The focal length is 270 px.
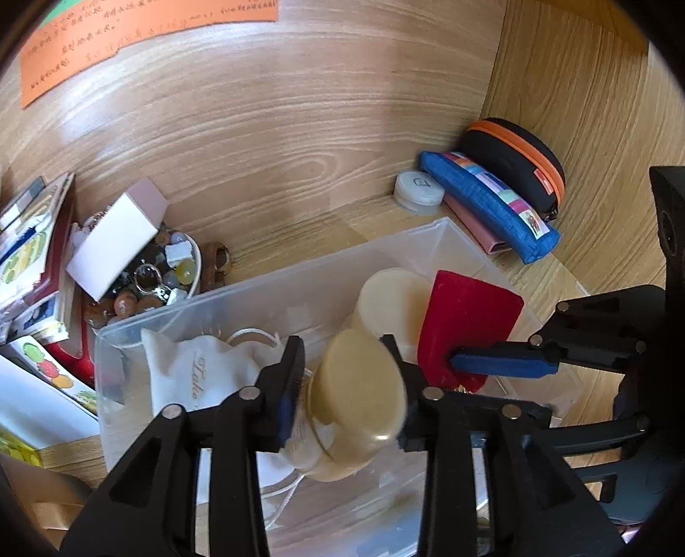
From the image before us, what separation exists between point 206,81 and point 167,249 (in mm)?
129

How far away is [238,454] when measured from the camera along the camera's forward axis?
0.170 ft

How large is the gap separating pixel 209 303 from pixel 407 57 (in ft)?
0.950

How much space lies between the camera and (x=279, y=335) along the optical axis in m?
0.189

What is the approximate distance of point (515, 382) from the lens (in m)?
0.184

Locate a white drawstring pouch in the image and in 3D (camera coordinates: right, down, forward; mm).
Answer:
[200,377], at (-75, 52, 118)

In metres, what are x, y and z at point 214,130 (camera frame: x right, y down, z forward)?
(-0.102, -0.116, 0.168)

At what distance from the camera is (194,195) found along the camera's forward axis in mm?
195

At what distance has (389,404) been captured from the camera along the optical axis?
67 millimetres

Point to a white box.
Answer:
[114,243]

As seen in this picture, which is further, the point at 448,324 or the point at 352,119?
the point at 352,119

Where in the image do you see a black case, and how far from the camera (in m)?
[515,157], 0.244 m

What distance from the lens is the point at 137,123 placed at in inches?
4.88

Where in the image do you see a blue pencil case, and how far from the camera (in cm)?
[485, 204], 26.0 cm

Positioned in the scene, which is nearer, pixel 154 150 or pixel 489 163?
pixel 154 150

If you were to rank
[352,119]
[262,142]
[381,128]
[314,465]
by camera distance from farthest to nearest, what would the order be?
[381,128], [352,119], [262,142], [314,465]

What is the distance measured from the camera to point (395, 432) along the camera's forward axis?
6.3 cm

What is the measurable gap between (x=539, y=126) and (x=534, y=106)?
30 mm

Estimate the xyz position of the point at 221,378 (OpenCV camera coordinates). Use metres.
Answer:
(-0.063, 0.053, 0.122)

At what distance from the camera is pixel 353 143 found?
0.255m

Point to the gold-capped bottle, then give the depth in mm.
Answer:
[360,399], 67 mm

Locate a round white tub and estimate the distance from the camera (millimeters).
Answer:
[418,191], 303 millimeters
